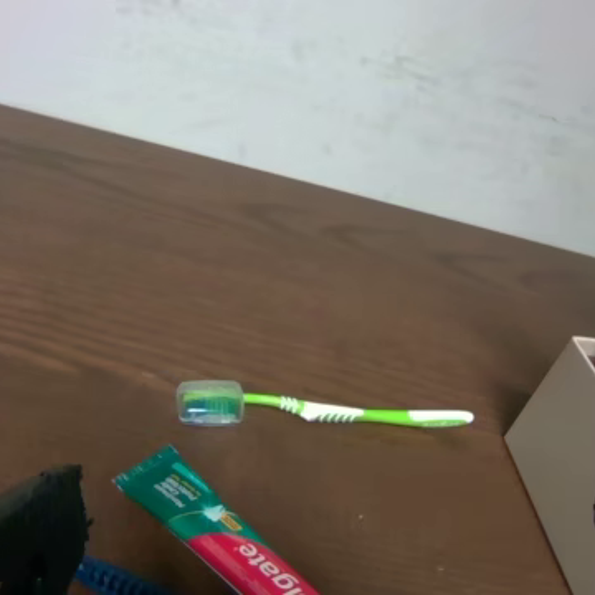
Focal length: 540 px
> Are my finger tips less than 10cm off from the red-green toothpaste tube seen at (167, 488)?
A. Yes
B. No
B
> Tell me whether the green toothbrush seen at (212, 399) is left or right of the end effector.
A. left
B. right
A
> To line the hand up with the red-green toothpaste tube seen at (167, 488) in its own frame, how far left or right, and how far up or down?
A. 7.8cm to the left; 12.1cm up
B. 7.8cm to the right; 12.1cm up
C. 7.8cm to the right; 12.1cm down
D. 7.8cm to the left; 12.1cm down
D
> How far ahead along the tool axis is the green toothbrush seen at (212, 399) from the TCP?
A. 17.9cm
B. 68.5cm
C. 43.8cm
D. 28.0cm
A
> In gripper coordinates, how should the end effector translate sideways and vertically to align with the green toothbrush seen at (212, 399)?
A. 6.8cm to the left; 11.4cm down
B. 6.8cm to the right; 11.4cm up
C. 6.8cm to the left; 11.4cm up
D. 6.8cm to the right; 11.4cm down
A
